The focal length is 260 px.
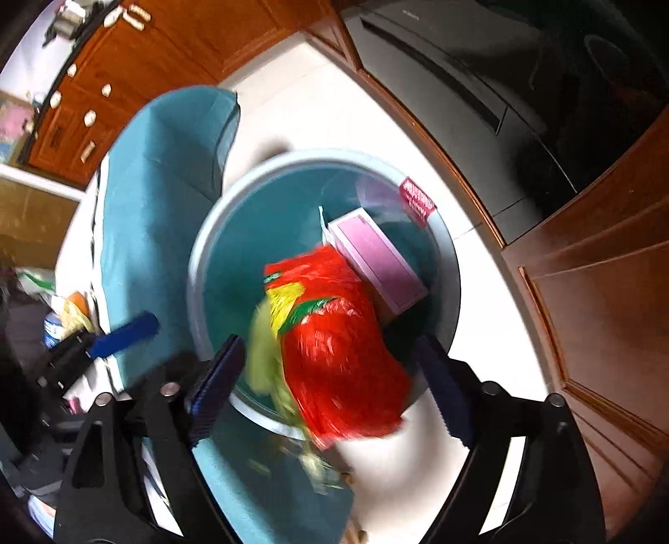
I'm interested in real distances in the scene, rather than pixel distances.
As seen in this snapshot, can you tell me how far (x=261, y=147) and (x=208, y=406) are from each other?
0.86 metres

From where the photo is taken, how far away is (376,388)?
143 millimetres

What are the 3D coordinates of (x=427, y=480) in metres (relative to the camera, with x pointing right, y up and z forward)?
(0.257, -0.555, 0.473)

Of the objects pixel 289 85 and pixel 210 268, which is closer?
pixel 210 268

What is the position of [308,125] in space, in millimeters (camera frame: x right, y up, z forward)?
(-71, 455, 723)

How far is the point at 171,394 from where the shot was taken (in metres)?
0.06

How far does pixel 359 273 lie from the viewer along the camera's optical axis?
0.810ft

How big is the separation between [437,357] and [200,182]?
13.54 inches

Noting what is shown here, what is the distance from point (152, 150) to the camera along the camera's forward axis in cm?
22.3

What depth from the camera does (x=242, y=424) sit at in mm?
179

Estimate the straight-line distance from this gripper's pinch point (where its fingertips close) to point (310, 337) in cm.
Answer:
3.5

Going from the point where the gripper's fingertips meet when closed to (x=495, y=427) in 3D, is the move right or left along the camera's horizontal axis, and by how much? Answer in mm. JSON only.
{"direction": "right", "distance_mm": 46}

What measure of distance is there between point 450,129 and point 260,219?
0.36 meters

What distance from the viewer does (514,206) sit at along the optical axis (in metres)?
0.31

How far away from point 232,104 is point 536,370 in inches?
33.81

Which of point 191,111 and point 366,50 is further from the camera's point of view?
point 366,50

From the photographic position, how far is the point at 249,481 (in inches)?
5.53

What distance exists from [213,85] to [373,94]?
2.317 feet

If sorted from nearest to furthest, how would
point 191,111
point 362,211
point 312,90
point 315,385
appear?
point 315,385
point 362,211
point 191,111
point 312,90

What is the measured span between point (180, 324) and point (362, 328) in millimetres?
144

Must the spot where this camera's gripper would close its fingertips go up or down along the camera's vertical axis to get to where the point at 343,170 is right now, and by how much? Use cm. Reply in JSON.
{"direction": "up", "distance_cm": 11.9}

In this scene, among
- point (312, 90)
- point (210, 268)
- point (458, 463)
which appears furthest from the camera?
point (312, 90)

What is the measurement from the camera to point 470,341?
0.51 m

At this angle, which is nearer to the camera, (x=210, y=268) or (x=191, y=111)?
(x=210, y=268)

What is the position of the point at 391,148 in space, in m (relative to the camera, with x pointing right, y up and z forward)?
(0.163, 0.323, 0.622)

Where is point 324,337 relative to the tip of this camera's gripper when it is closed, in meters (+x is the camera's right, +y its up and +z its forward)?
(-0.005, -0.006, 0.030)

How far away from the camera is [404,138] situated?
61.2 centimetres
